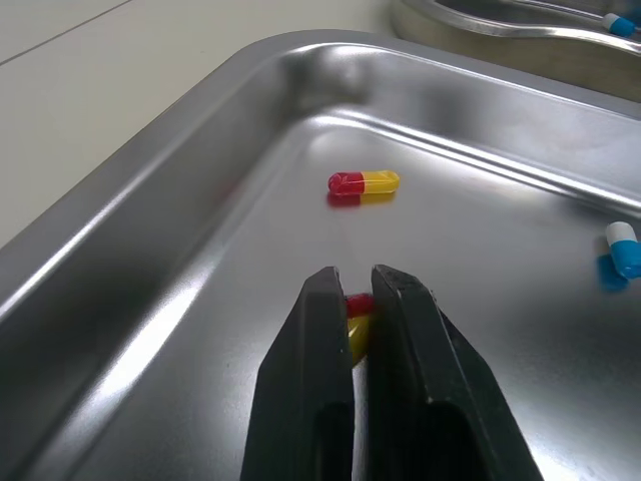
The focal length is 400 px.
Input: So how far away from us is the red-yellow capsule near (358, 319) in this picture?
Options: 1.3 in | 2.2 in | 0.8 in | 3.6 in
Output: 3.6 in
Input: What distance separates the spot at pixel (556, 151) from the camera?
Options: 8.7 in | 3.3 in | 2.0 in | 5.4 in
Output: 5.4 in
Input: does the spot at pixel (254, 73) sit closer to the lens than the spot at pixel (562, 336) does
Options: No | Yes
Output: No
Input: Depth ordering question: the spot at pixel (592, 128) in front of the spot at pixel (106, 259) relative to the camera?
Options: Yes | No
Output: No
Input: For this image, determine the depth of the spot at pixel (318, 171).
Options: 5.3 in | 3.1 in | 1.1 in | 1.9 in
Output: 5.3 in
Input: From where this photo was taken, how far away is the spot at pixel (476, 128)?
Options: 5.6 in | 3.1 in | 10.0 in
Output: 5.6 in
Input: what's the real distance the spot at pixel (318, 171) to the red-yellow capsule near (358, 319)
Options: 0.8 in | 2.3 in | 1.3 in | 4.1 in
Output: 2.3 in
